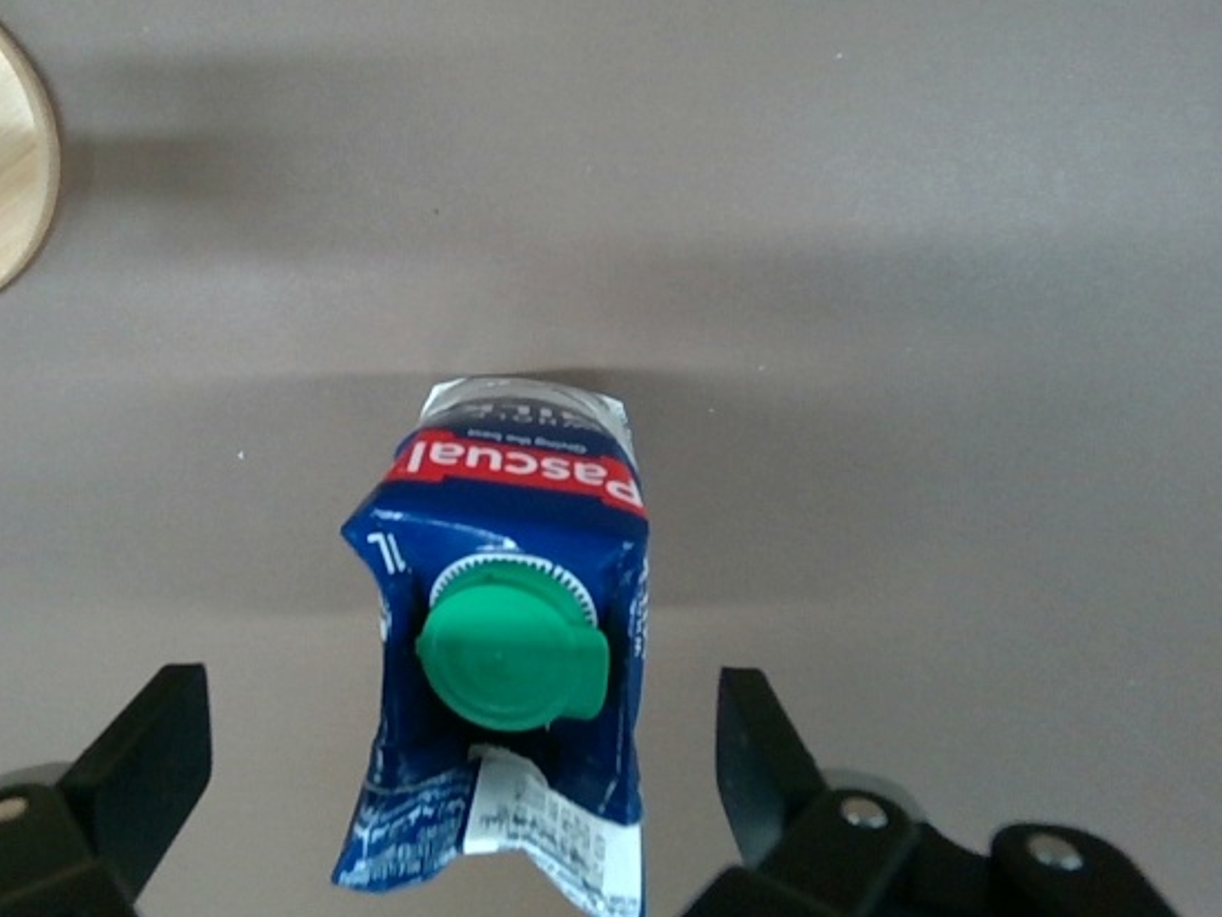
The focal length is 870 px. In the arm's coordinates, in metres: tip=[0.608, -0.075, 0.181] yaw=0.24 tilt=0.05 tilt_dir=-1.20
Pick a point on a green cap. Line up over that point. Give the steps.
Green cap: at (513, 651)
Spot straight below the gripper: (462, 718)
Gap right in the image ≈ 0.010 m
Gap up in the image ≈ 0.016 m
Image right, in the arm's axes = (cos(yaw), sin(yaw)) = (cos(0.24), sin(0.24)) = (0.971, 0.238)
Image up, in the arm's axes = (-sin(yaw), cos(yaw)) = (-0.238, 0.971)
Move = gap right × image right + gap up × image up = 0.010 × (0.971, 0.238) + 0.016 × (-0.238, 0.971) = (0.006, 0.018) m
Goal = tip + move = (0.608, -0.075) + (0.006, 0.018) = (0.614, -0.057) m
Distance to move = √(0.006² + 0.018²) = 0.019 m
Lined up already (within 0.02 m)? 0.019 < 0.02, so yes
